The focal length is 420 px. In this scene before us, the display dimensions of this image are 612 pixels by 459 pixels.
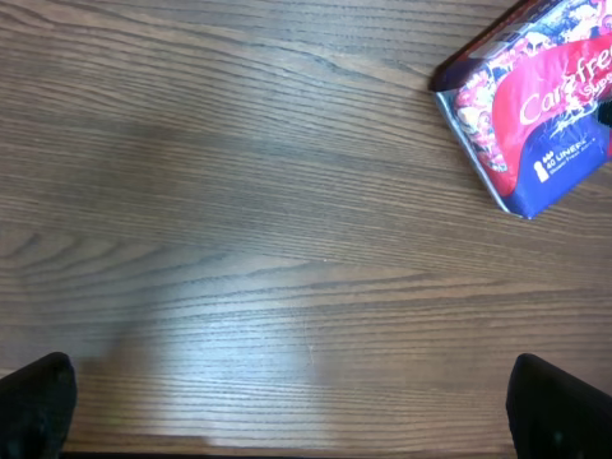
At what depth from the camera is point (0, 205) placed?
292 millimetres

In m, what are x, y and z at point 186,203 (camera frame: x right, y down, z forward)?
(-0.092, -0.020, 0.316)

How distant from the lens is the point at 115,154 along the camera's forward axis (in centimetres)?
29.6

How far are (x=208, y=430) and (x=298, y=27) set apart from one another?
353 millimetres

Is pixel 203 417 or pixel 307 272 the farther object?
pixel 203 417

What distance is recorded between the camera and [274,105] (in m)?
0.307

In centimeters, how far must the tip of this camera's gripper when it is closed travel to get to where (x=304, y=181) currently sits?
24.3

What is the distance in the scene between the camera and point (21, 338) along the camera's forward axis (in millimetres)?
323

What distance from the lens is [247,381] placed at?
371mm

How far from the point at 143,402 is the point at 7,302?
14.0 centimetres

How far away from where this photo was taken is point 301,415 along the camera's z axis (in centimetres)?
39.2

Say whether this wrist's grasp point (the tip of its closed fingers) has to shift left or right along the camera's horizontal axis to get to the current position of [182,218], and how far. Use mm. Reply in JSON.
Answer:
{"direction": "left", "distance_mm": 90}

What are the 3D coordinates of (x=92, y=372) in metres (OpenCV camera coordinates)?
(-0.183, 0.123, 0.342)

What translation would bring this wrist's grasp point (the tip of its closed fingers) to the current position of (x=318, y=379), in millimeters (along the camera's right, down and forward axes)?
(17, 105, 288)

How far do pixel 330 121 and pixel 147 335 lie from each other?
9.10 inches

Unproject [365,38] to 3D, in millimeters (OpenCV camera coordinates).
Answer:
(43, -139, 305)

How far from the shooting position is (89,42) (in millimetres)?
273

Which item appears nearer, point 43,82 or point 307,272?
point 43,82

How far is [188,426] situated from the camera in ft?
1.229

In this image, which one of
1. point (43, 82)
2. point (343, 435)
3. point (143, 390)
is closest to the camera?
point (43, 82)

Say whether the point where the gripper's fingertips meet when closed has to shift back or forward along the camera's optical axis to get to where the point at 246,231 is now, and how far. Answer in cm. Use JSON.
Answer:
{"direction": "forward", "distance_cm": 23.6}

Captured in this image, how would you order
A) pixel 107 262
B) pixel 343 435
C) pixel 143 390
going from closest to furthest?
1. pixel 107 262
2. pixel 143 390
3. pixel 343 435

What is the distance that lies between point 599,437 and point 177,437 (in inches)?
15.26

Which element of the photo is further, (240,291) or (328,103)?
(240,291)

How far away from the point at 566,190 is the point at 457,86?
117 millimetres

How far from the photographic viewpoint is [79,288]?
12.60 inches

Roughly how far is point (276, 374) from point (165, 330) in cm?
10.7
